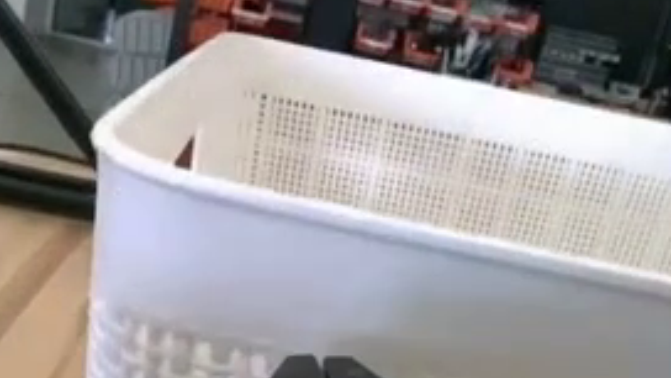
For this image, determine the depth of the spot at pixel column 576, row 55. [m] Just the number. 4.07
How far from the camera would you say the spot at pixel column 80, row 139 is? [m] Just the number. 0.71
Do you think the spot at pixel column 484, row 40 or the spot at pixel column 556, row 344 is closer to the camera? spot at pixel column 556, row 344
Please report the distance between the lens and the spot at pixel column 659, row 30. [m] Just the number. 4.25
